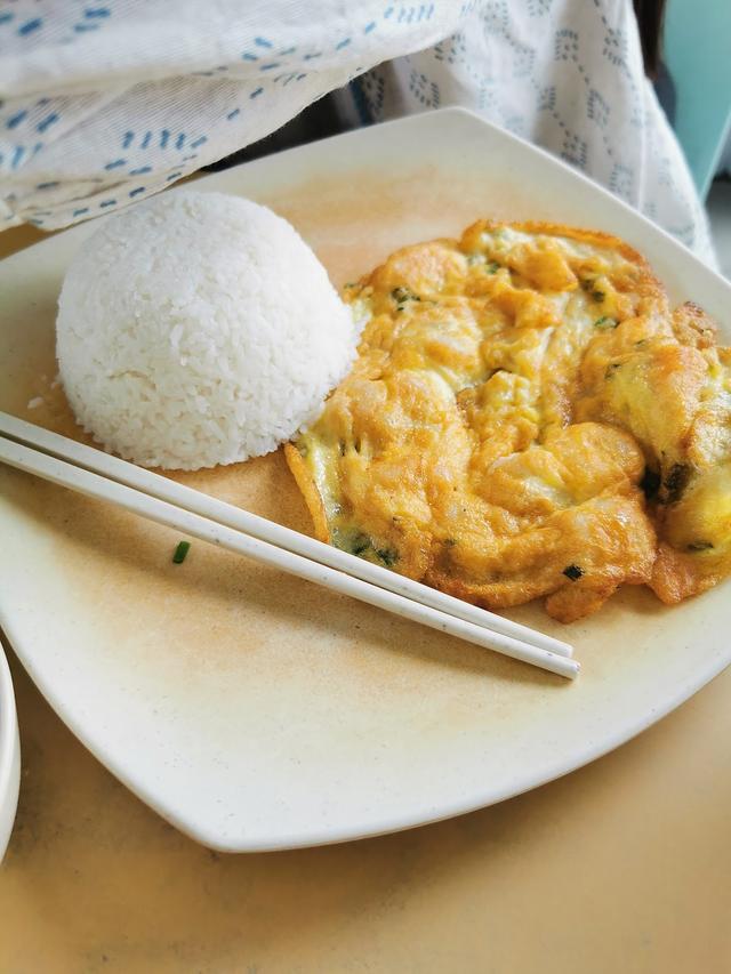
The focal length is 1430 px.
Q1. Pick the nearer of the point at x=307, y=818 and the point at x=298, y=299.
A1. The point at x=307, y=818

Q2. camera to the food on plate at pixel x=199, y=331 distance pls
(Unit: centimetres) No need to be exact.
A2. 49 cm

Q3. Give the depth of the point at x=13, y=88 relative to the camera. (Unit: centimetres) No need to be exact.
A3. 38 cm

